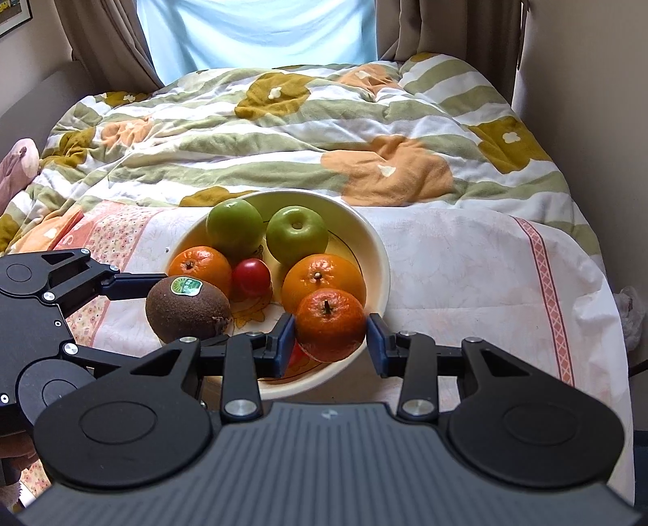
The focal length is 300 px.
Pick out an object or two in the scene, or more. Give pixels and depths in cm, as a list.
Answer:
- mandarin (330, 323): 12.9 cm

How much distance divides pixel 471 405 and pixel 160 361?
0.08 m

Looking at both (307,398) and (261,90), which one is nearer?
(307,398)

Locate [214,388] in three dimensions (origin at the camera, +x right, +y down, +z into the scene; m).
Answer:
(-0.087, 0.107, 0.203)

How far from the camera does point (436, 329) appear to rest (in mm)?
231

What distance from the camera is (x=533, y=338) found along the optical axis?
21.2cm

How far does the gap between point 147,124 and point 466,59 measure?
126.6 centimetres

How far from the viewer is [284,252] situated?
0.24m

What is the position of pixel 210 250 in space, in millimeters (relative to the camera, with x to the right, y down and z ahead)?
(-99, 2, 242)

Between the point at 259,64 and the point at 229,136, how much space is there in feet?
2.56

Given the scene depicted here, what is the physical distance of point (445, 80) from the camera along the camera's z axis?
0.82 meters

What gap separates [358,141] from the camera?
0.69 meters

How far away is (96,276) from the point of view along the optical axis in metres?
0.15

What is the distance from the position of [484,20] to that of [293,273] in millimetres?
1281

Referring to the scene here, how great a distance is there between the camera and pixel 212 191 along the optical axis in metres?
0.65

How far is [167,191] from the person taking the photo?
2.252ft

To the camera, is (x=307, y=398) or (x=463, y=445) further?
(x=307, y=398)

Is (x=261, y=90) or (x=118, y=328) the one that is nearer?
(x=118, y=328)
